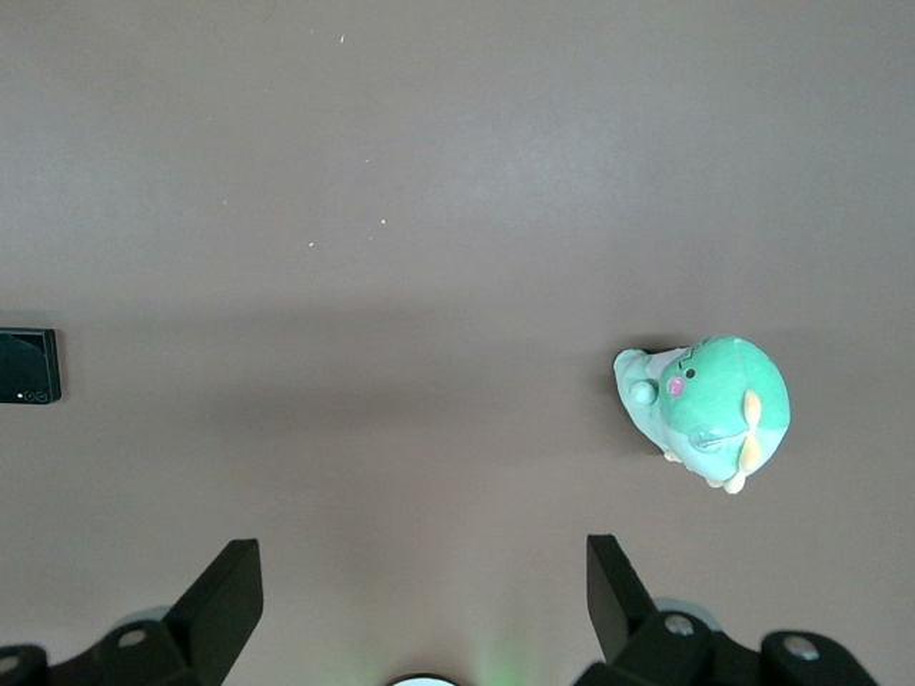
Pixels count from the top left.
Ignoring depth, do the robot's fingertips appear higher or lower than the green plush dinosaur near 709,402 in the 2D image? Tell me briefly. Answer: The robot's fingertips are lower in the 2D image.
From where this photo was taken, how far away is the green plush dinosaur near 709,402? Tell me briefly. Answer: About 45 centimetres.
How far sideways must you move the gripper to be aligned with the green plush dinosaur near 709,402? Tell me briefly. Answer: From here, 22 centimetres to the right.
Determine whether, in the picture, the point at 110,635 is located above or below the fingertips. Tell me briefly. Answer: In the picture, the point at 110,635 is below the fingertips.
